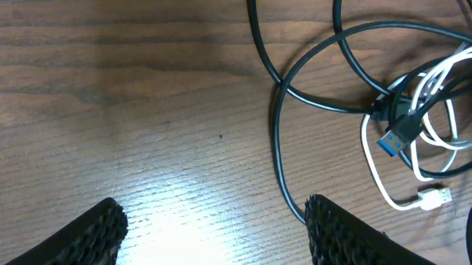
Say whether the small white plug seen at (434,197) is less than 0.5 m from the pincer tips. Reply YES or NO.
YES.
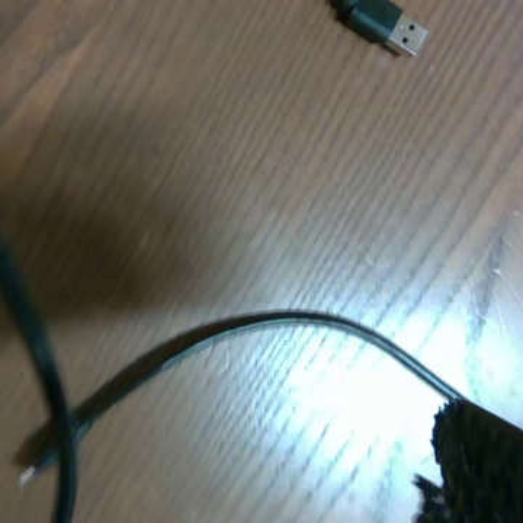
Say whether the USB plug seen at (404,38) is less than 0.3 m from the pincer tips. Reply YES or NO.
YES.
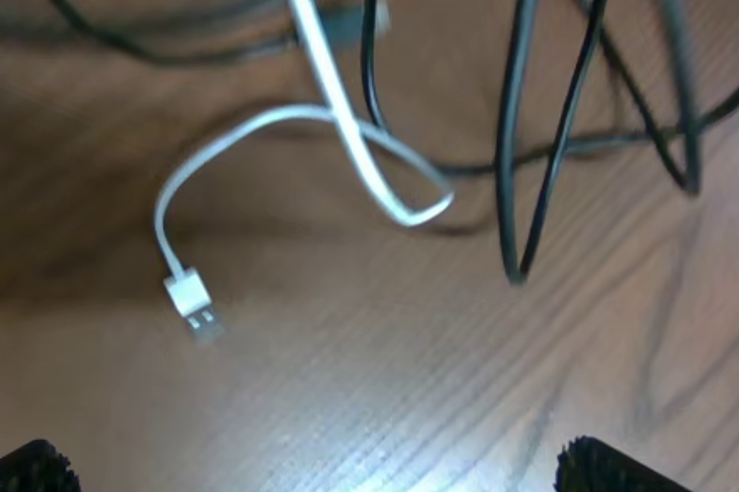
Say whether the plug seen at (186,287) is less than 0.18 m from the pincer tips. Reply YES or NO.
YES.
